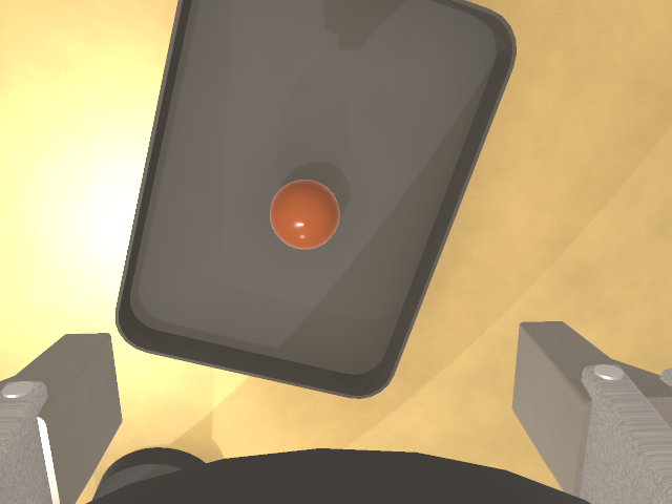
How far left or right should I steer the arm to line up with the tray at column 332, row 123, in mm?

Right 11 mm.

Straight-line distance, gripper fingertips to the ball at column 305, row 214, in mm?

188 mm.

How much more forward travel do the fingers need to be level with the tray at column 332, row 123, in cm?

22.5 cm.

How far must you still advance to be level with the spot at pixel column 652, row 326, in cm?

24.3 cm.

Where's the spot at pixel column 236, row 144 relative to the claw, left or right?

Left.

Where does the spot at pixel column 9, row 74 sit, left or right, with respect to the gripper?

Left.

